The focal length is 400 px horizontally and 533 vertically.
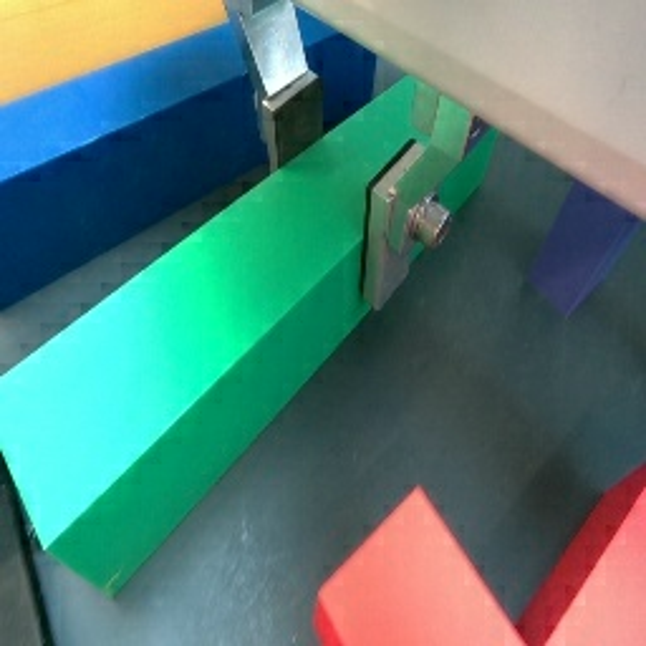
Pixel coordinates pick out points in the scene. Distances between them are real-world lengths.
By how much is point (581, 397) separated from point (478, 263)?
2.19 inches

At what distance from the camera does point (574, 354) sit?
150mm

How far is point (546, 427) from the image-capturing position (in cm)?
13.5

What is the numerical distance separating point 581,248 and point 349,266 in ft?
0.28

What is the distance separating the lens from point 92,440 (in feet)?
0.31

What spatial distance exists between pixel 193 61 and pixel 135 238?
0.205ft

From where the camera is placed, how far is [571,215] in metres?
0.14

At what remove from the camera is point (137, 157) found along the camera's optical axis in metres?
0.15

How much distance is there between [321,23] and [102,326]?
0.493 feet

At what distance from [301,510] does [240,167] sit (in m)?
0.12

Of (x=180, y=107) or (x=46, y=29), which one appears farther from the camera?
(x=46, y=29)

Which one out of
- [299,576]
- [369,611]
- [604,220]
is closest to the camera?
[369,611]

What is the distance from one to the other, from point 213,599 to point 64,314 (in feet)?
0.33

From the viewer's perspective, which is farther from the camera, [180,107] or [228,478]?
[180,107]

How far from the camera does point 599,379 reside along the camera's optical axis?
5.71 inches

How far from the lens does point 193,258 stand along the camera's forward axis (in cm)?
12.5

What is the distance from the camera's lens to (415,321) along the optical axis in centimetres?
15.4

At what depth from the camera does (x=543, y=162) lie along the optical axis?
20.8 cm

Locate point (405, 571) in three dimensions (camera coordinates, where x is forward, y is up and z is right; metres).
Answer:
(0.084, -0.040, 0.019)

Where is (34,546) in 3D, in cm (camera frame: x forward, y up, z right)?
(11.1, -4.8, -8.0)

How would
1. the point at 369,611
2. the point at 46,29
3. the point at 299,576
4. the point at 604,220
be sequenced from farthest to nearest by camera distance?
the point at 46,29
the point at 604,220
the point at 299,576
the point at 369,611

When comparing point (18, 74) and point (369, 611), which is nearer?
point (369, 611)

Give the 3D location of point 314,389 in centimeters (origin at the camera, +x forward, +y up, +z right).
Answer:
(13.8, -1.8, -0.1)
